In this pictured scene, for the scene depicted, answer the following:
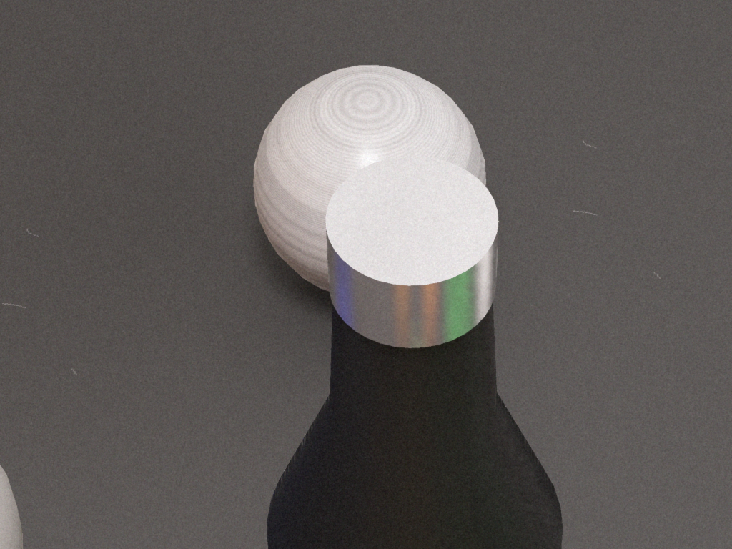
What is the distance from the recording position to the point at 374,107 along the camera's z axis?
666 millimetres

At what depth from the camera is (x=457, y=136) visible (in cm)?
67.4

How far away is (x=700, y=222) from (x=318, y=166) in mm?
130

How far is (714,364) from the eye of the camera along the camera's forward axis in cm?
69.0

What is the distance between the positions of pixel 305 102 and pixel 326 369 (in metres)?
0.077

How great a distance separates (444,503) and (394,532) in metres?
0.011

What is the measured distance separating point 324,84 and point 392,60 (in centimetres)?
9.8

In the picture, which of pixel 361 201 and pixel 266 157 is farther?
pixel 266 157

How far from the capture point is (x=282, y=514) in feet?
1.580

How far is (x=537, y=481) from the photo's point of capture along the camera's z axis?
1.566 feet

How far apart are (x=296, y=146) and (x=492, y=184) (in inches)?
3.54

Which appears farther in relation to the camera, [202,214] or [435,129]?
[202,214]

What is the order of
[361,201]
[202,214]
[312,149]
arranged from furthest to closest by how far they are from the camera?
[202,214] > [312,149] > [361,201]

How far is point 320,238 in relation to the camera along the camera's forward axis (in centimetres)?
66.8

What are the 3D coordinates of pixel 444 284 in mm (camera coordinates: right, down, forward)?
(13, 2, 412)

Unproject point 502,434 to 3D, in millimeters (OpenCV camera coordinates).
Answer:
(26, 30, 461)

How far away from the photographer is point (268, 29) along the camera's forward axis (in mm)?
783

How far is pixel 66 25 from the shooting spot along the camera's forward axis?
0.786 meters

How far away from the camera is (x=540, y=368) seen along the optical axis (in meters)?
0.691

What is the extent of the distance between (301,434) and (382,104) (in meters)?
0.095

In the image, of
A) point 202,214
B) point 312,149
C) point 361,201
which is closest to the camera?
point 361,201

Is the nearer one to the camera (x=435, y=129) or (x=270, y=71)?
(x=435, y=129)

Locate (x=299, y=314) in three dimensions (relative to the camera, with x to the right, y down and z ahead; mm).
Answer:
(-19, 12, 706)
